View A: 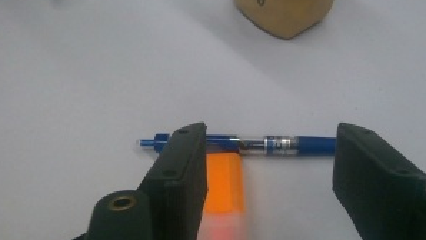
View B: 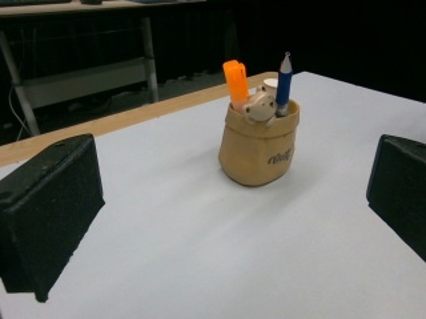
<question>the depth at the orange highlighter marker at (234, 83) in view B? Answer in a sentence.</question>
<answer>The z-distance from the camera to the orange highlighter marker at (234, 83) in view B is 27.7 cm.</answer>
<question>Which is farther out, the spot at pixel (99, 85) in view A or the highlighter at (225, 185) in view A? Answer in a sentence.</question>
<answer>Measured from the camera, the farther of the spot at pixel (99, 85) in view A and the highlighter at (225, 185) in view A is the spot at pixel (99, 85) in view A.</answer>
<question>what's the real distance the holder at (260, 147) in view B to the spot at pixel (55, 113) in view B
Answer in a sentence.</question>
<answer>The spot at pixel (55, 113) in view B lies at a distance from the holder at (260, 147) in view B of about 207.0 cm.</answer>
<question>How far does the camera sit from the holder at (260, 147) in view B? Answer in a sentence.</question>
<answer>The distance from the camera to the holder at (260, 147) in view B is 28.9 cm.</answer>
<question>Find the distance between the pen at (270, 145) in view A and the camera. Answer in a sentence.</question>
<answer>Looking through the camera, the pen at (270, 145) in view A is about 18.4 cm away.</answer>
